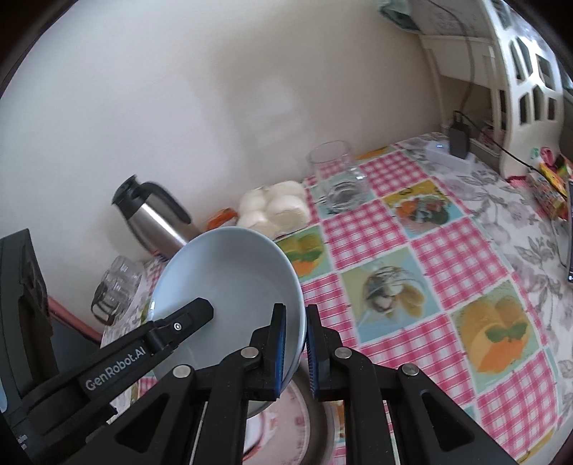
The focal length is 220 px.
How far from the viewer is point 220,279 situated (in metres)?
0.155

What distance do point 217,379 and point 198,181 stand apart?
586 millimetres

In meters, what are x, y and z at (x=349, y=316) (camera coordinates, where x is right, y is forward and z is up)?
(0.081, 0.287, -0.088)

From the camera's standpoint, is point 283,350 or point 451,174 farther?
point 451,174

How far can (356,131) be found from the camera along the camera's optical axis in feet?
1.629

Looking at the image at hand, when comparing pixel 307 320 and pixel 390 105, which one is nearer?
pixel 307 320

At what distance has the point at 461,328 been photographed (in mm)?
200

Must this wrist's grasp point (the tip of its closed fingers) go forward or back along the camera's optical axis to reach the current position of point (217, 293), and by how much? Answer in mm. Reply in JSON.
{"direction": "forward", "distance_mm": 26}

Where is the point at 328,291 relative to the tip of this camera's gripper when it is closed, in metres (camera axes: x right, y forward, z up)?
(0.057, 0.197, -0.023)

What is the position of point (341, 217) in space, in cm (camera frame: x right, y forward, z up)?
(9.7, 40.6, 6.6)

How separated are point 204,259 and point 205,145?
45.4 cm

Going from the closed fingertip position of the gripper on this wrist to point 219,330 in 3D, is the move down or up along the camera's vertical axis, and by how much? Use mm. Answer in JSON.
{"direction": "down", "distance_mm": 21}

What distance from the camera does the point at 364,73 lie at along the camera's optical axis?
38.4 cm

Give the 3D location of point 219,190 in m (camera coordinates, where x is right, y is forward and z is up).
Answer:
(-0.198, 0.578, 0.174)

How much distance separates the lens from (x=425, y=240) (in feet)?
0.968

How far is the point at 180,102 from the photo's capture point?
387 mm

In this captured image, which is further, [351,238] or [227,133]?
[227,133]

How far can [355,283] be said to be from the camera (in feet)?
1.027

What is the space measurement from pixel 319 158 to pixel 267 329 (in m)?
0.358

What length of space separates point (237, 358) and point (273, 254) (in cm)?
6.7

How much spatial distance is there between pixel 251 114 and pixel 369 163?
1.000 feet

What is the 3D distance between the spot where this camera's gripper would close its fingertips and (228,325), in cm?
5.2

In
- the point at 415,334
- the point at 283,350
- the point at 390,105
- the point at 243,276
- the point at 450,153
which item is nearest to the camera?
the point at 283,350

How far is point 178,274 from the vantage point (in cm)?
15.1

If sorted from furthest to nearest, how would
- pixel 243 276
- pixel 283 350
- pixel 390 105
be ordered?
pixel 390 105, pixel 243 276, pixel 283 350

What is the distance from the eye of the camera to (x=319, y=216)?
43.8 centimetres

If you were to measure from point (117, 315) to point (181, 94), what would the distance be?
72.6 centimetres
